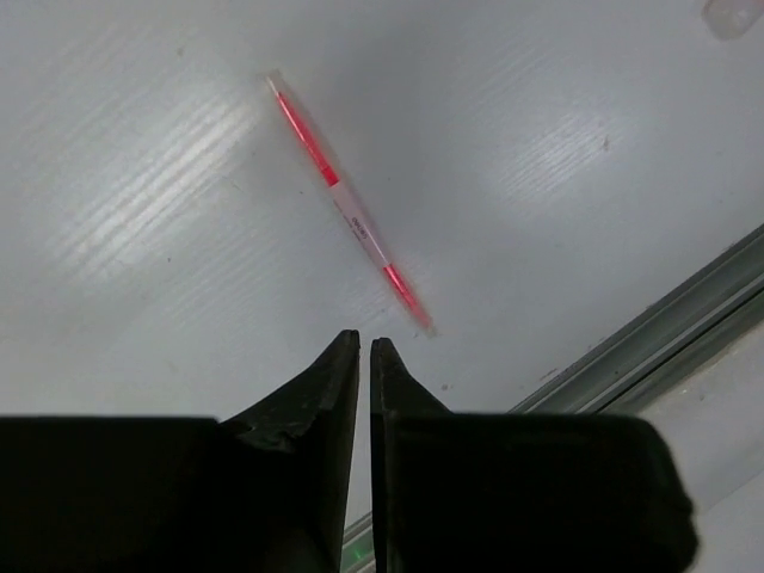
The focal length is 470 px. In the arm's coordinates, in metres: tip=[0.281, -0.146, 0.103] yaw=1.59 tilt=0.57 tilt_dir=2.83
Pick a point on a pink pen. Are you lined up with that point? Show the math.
Pink pen: pixel (346, 199)
Where the gripper would land: (332, 261)
Error right in the image: about 0.007 m
Error up in the image: about 0.031 m
Image right, in the arm's axes = (cos(yaw), sin(yaw)) = (cos(1.59), sin(1.59)) = (-0.019, 1.000)
Image up, in the arm's axes = (-sin(yaw), cos(yaw)) = (-1.000, -0.019)
Move = error right * image right + error up * image up = 0.007 * (-0.019, 1.000) + 0.031 * (-1.000, -0.019) = (-0.031, 0.006) m
New position = tip + move = (0.281, -0.146) + (-0.031, 0.006) = (0.250, -0.140) m
Distance to move = sqrt((-0.031)^2 + 0.006^2) = 0.032 m
Lined up (within 0.02 m)? 0.032 >= 0.02, so no
